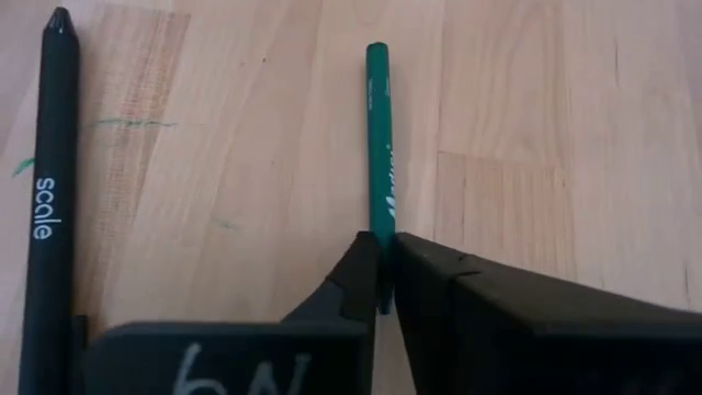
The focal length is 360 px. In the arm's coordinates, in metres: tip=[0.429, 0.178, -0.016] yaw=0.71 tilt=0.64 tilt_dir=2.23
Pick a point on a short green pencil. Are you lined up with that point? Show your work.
Short green pencil: pixel (380, 131)
Where the gripper would land if lowered vertically: (381, 260)
Offset right in the picture ≈ -0.001 m
Offset up in the picture ≈ 0.040 m
Picture right, in the arm's axes = (cos(yaw), sin(yaw)) = (cos(0.71), sin(0.71)) = (0.758, 0.652)
Picture up, in the arm's axes = (-sin(yaw), cos(yaw)) = (-0.652, 0.758)
Move = offset right × picture right + offset up × picture up = -0.001 × (0.758, 0.652) + 0.040 × (-0.652, 0.758) = (-0.027, 0.030) m
Goal = tip + move = (0.429, 0.178) + (-0.027, 0.030) = (0.402, 0.208) m
Distance to move = √((-0.027)² + 0.030²) = 0.040 m
Lined up (within 0.02 m)? 0.040 ≥ 0.02, so no
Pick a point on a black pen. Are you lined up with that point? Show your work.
Black pen: pixel (49, 219)
Where the gripper would land if lowered vertically: (381, 260)
Offset right in the picture ≈ -0.097 m
Offset up in the picture ≈ 0.010 m
Picture right, in the arm's axes = (cos(yaw), sin(yaw)) = (cos(0.71), sin(0.71)) = (0.758, 0.652)
Picture up, in the arm's axes = (-sin(yaw), cos(yaw)) = (-0.652, 0.758)
Move = offset right × picture right + offset up × picture up = -0.097 × (0.758, 0.652) + 0.010 × (-0.652, 0.758) = (-0.080, -0.056) m
Goal = tip + move = (0.429, 0.178) + (-0.080, -0.056) = (0.349, 0.122) m
Distance to move = √((-0.080)² + (-0.056)²) = 0.098 m
Lined up (within 0.02 m)? 0.098 ≥ 0.02, so no
